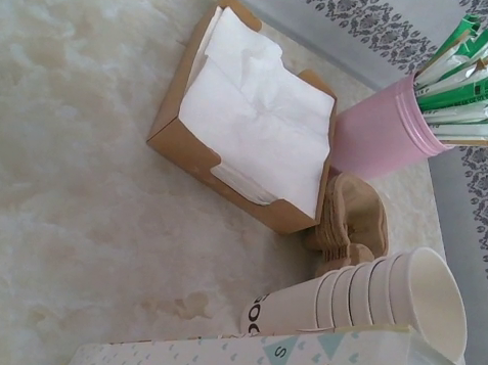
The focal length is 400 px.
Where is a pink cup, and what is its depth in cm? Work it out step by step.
Position in the image: (385, 135)
Opposite edges: (362, 101), (398, 168)
Size in the image = sqrt((398 - 362)^2 + (168 - 101)^2) = 76 px
Physical size ≈ 9.8 cm
Distance from the camera = focal length * physical size / size in the image = 400 * 9.8 / 76 = 51.6 cm
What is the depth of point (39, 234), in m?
0.328
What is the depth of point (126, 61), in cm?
42.3
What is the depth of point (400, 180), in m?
0.726
